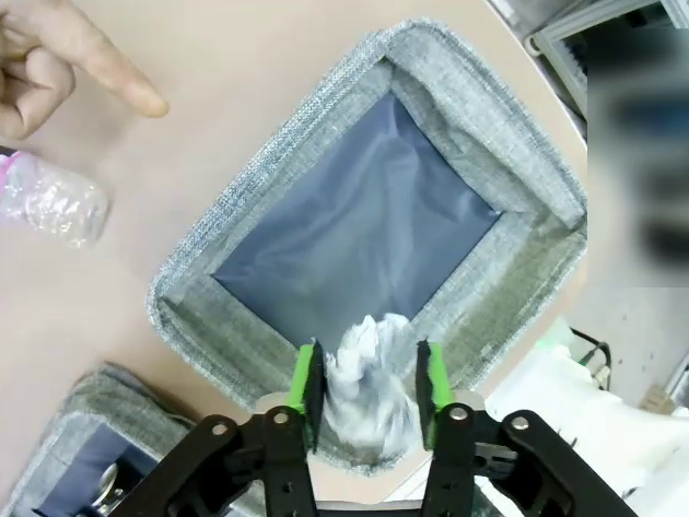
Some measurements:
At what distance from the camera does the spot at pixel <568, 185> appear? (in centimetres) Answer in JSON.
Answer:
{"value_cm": 28.2}
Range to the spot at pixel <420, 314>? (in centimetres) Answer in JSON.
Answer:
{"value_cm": 34.8}
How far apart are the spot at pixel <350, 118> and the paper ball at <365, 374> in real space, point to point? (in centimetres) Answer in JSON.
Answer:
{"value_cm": 22.5}
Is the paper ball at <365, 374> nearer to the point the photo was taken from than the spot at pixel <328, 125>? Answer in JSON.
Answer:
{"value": true}
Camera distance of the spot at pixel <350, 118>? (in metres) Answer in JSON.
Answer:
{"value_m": 0.306}
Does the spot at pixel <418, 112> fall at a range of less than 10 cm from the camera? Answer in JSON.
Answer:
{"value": false}
